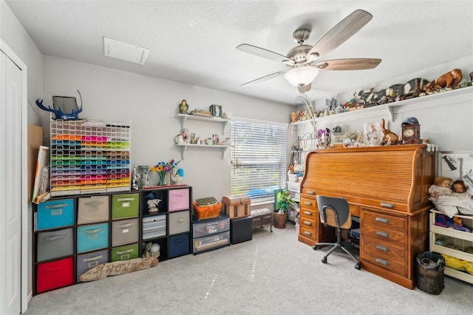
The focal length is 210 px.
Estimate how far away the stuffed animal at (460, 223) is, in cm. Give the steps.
Edge pixels: (452, 219), (472, 228)
Real span ≈ 25.1 cm
Span in the image = √((472 − 452)² + (228 − 219)²) = 22 px
Depth = focal length × real span ÷ span in the image = 210 × 25.1 ÷ 22 = 239.6 cm
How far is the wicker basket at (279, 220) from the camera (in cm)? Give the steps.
Edge pixels: (279, 212), (279, 228)
Real span ≈ 31.7 cm
Span in the image = 228 − 212 = 16 px
Depth = focal length × real span ÷ span in the image = 210 × 31.7 ÷ 16 = 416.1 cm
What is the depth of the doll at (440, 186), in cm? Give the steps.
Edge pixels: (428, 190), (451, 190)
Real span ≈ 27.4 cm
Span in the image = 451 − 428 = 23 px
Depth = focal length × real span ÷ span in the image = 210 × 27.4 ÷ 23 = 250.2 cm
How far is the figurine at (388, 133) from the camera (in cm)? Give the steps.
Edge pixels: (383, 118), (386, 144)
Real span ≈ 34.6 cm
Span in the image = √((386 − 383)² + (144 − 118)²) = 26 px
Depth = focal length × real span ÷ span in the image = 210 × 34.6 ÷ 26 = 279.5 cm
